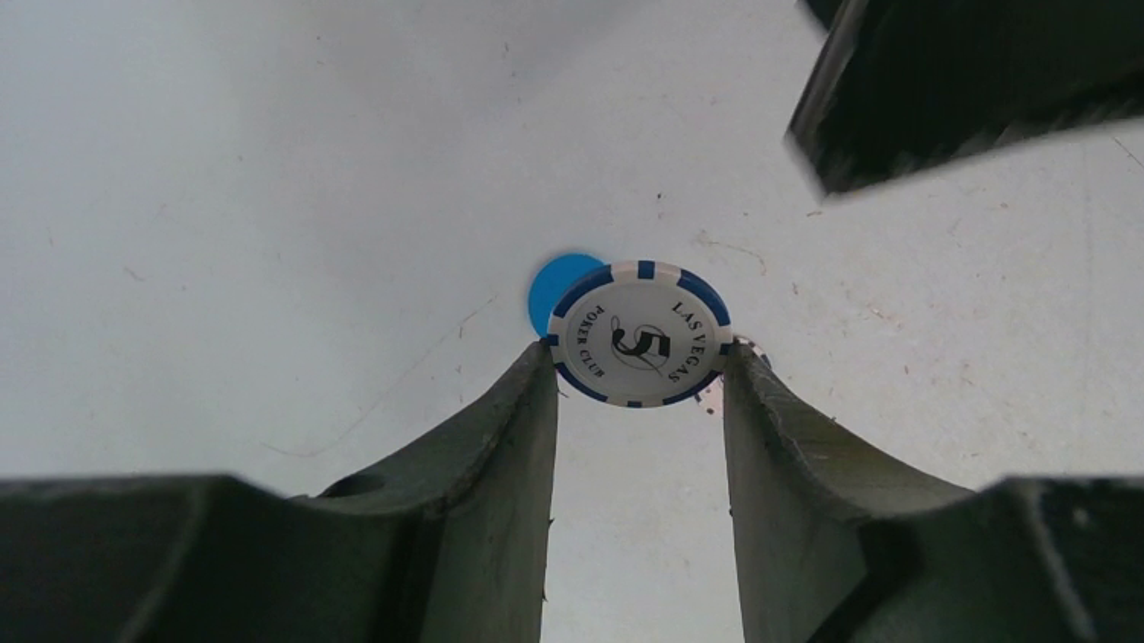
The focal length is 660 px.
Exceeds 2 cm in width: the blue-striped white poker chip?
yes
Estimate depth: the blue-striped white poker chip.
I'd say 13.9 cm.
